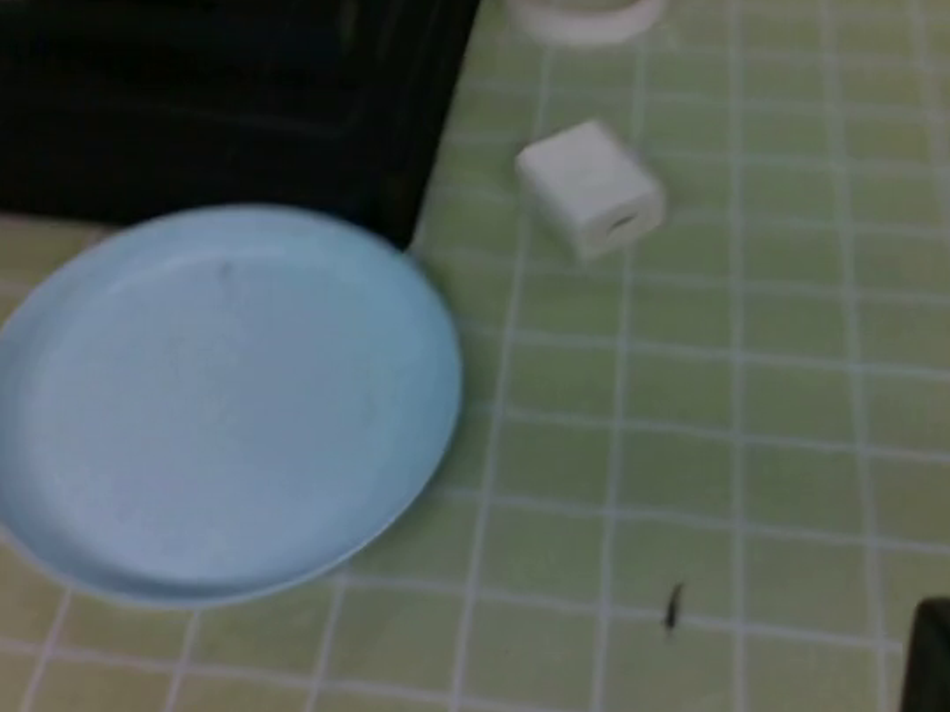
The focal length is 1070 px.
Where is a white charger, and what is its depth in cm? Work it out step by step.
Pixel: (589, 185)
Edges: (555, 134), (632, 242)
Size in the image = sqrt((632 - 555)**2 + (242 - 134)**2) = 133 px
True size ~ 6.2 cm
Depth = focal length * true size / size in the image = 1070 * 6.2 / 133 = 49.9 cm
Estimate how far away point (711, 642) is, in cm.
38.6
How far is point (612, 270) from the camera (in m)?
0.49
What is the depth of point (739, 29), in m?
0.60
